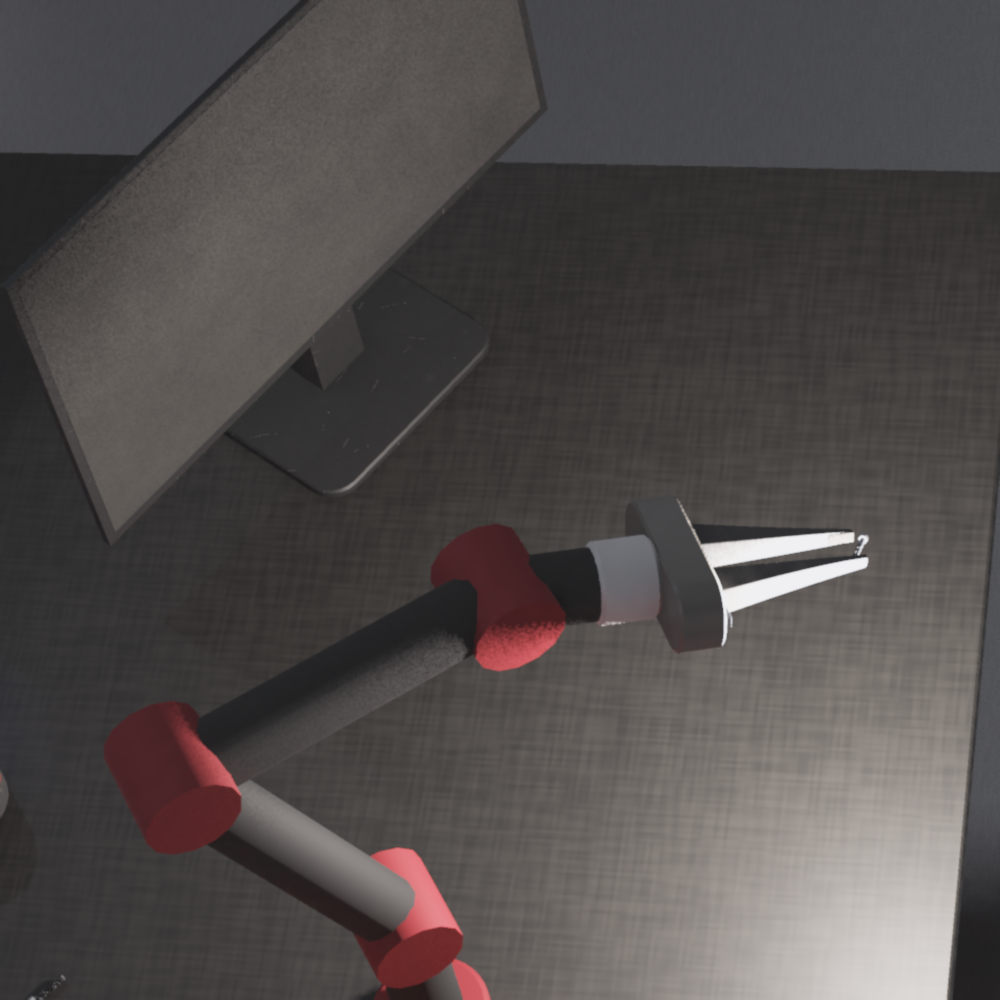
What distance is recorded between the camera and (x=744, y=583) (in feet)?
9.363

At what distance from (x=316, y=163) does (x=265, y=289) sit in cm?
11.7

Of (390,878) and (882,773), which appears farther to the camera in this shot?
(882,773)

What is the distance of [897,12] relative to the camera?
453.2cm

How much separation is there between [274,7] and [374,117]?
1368 mm

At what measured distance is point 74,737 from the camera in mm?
3356

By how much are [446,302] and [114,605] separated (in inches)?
16.31

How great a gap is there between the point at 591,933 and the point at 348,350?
0.622 m

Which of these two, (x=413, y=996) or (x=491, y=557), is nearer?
(x=491, y=557)

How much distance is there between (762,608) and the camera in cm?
332.8

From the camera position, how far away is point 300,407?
11.505 feet

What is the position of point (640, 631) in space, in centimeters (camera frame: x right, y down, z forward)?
(11.8, 11.0, 333.3)

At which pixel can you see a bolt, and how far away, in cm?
(48,988), 321.2 cm

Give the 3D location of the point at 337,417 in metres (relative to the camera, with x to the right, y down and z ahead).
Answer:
(-0.143, -0.073, 3.495)

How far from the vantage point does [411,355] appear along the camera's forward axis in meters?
3.522

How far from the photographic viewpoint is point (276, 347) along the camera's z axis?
11.158ft

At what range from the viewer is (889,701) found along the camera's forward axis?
10.689 feet

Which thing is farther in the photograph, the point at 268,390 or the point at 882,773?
the point at 268,390
